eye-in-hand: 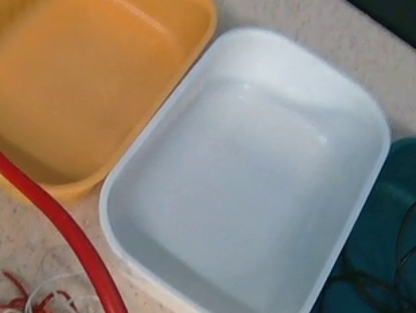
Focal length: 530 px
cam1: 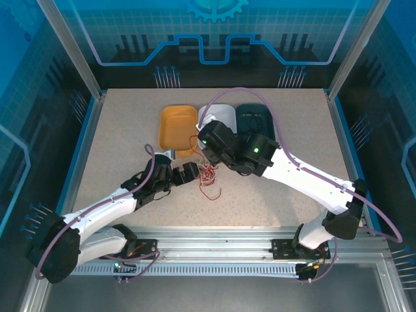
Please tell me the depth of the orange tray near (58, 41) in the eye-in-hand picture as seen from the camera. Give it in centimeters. 46.5 centimeters
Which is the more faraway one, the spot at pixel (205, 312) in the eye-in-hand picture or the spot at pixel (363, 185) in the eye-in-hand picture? the spot at pixel (363, 185) in the eye-in-hand picture
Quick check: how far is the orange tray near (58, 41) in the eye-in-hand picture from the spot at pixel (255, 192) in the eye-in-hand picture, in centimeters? 21.6 centimeters
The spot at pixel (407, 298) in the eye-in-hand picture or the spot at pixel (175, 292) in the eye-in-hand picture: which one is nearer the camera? the spot at pixel (175, 292) in the eye-in-hand picture
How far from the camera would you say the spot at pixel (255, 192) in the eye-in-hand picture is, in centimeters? 45.8 centimeters
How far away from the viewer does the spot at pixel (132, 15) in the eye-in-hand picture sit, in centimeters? 50.1 centimeters
